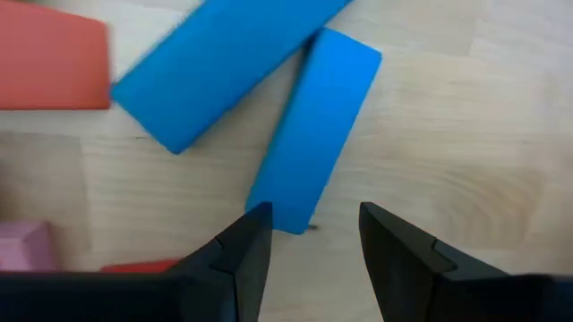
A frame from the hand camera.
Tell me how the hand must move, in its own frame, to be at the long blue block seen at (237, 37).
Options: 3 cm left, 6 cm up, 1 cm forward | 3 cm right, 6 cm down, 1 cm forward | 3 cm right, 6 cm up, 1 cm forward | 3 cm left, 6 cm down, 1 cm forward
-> 3 cm left, 6 cm up, 1 cm forward
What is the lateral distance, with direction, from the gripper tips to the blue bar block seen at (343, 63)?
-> 1 cm right.
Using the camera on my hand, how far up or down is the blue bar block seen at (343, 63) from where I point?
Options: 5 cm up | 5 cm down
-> 5 cm up
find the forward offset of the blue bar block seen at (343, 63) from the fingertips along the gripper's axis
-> 1 cm.
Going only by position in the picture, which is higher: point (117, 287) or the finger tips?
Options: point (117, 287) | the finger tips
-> the finger tips
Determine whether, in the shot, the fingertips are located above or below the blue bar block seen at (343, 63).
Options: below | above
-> below
